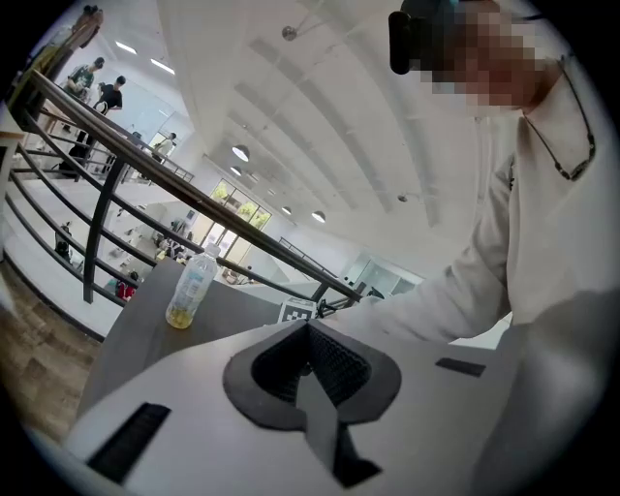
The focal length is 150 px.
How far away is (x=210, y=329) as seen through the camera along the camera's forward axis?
332 millimetres

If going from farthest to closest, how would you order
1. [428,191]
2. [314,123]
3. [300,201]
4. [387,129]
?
1. [300,201]
2. [314,123]
3. [428,191]
4. [387,129]

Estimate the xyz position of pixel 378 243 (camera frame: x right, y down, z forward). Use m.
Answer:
(2.297, -0.160, 4.545)

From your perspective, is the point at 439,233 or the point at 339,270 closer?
the point at 439,233

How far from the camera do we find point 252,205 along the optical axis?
23.343 ft

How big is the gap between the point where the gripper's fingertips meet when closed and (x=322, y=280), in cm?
96.7

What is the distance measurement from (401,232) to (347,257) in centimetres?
203.9

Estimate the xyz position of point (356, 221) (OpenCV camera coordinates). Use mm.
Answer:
(1871, -1071, 5557)

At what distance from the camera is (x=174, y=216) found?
513.6 centimetres

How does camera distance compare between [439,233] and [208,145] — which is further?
[208,145]

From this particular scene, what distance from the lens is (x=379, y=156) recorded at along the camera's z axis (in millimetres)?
2871

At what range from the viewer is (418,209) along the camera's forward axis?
340.0 centimetres

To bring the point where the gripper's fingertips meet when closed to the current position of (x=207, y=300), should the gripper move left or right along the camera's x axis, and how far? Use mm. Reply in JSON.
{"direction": "left", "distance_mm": 356}

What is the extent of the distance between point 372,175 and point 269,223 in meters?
5.520

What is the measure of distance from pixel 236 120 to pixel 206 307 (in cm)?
611.4

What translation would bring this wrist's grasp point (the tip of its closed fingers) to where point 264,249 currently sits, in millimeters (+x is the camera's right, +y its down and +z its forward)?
(-240, -48, 651)

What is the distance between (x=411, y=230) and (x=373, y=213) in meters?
1.581

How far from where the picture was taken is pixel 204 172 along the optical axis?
5493 millimetres

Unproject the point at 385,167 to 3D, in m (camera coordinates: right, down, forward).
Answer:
(1.853, -1.975, 3.041)

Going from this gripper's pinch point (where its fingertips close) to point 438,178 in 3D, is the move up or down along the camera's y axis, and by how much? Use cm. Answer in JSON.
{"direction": "up", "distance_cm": 146.4}

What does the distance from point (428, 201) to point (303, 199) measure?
5529mm

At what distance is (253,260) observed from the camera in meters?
7.581

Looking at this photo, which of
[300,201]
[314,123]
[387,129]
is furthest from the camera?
[300,201]

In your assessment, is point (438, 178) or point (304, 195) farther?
point (304, 195)

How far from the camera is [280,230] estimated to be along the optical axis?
7714 mm

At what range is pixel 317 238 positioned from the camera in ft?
21.644

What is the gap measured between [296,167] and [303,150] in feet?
4.430
